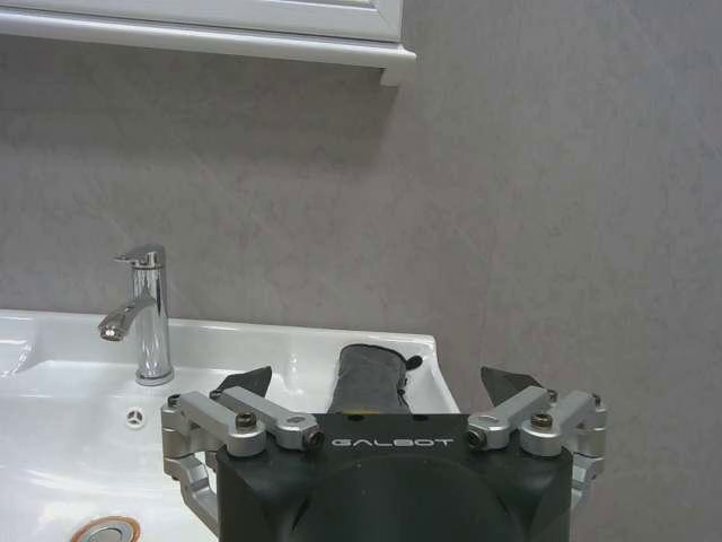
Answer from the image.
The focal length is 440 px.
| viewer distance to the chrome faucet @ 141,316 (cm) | 58.2 |
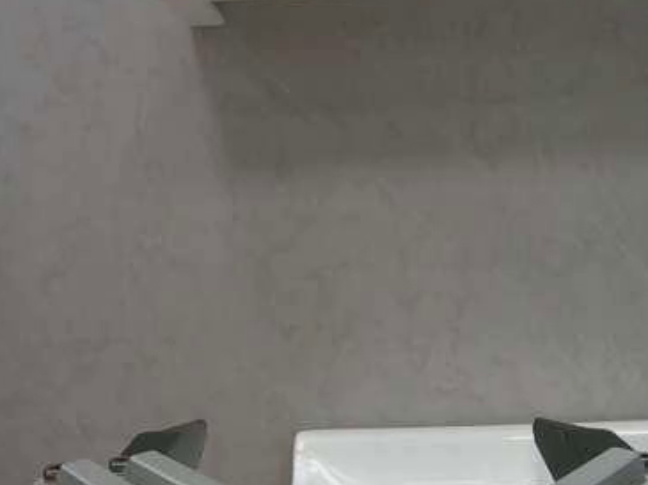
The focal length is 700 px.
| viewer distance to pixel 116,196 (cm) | 62.8 |
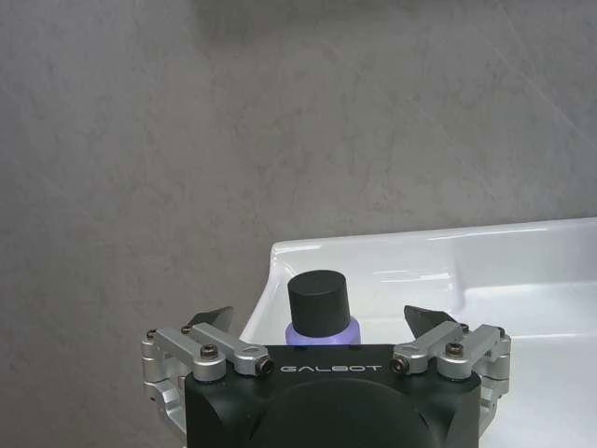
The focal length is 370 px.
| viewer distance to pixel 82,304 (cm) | 54.0 |
